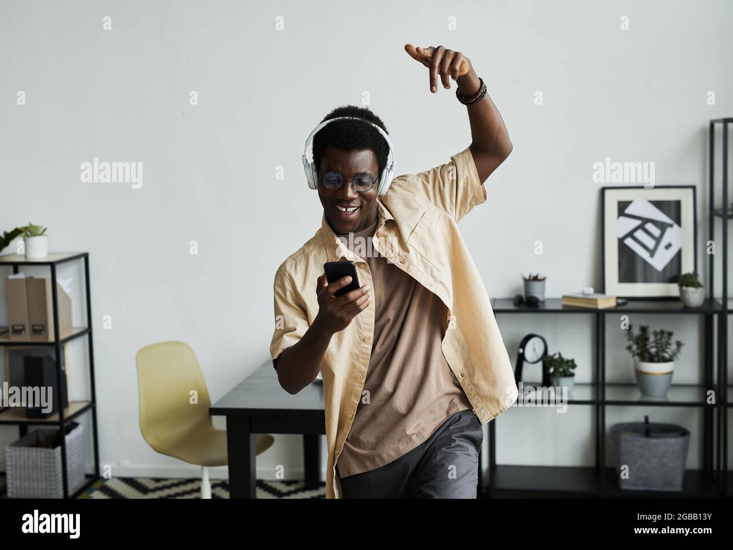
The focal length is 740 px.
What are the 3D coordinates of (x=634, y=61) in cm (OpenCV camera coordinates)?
(118, -93, 326)

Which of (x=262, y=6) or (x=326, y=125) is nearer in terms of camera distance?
(x=326, y=125)

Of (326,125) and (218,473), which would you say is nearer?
(326,125)

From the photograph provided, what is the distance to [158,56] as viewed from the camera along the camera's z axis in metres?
3.48

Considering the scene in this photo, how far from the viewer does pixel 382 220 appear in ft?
4.47

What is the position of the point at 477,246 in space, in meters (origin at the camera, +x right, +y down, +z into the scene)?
(0.51, -0.13, 3.41)

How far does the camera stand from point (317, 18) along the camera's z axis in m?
3.36

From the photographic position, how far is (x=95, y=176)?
3594 millimetres

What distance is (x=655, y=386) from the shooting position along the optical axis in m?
3.20

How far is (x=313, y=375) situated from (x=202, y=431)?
1.95 metres

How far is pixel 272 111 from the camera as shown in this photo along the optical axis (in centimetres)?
344

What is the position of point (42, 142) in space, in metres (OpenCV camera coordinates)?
(-1.57, -0.64, 3.60)

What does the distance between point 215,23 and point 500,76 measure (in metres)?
1.33

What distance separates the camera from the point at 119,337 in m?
3.65

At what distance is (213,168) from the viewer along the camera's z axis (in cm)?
351

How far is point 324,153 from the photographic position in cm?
129

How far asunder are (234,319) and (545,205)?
1.55 meters

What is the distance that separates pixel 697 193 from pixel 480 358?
2325 millimetres

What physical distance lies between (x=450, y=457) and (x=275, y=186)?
237 cm

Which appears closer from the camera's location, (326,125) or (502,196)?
(326,125)

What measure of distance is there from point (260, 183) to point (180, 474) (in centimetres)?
150
